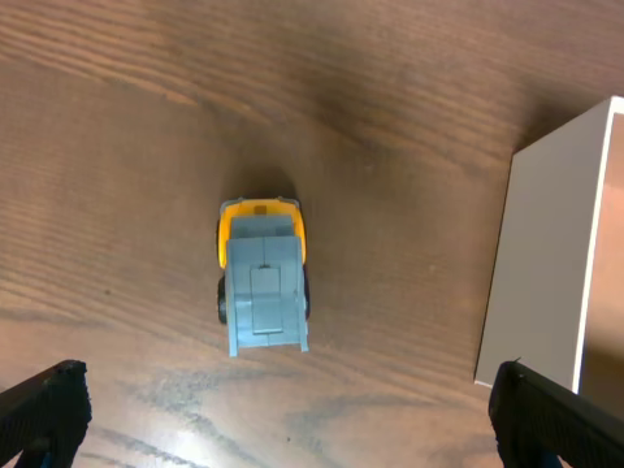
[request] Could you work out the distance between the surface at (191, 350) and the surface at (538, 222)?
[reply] about 25.7cm
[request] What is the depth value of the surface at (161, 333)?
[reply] about 30.0cm
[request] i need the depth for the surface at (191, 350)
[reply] about 30.1cm
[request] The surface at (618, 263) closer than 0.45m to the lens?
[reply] yep
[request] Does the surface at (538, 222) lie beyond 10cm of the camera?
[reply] yep
